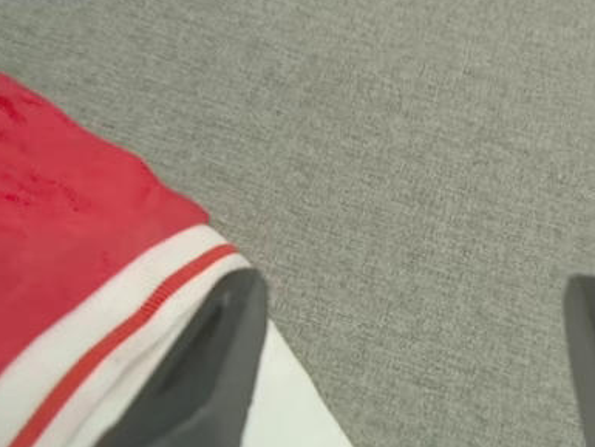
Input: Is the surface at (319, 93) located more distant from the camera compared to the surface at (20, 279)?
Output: yes
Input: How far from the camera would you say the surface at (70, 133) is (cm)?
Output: 20cm
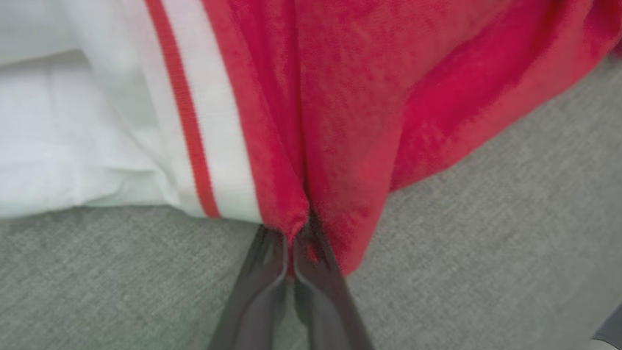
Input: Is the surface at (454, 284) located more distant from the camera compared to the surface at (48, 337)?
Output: yes
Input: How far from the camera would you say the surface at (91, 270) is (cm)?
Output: 8cm
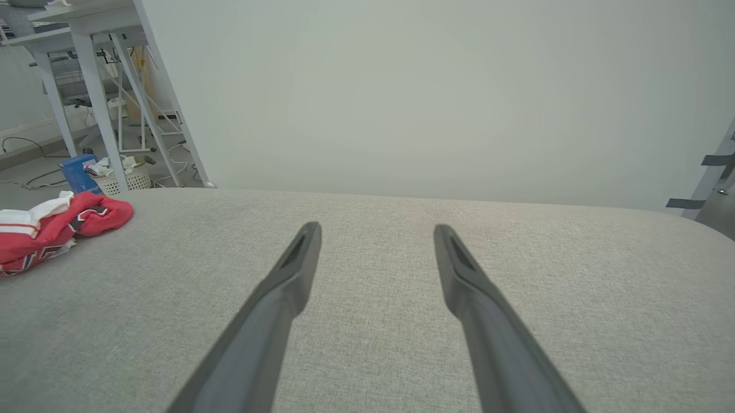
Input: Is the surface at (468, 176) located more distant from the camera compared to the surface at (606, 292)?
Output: yes
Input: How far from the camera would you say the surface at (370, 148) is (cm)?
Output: 64cm
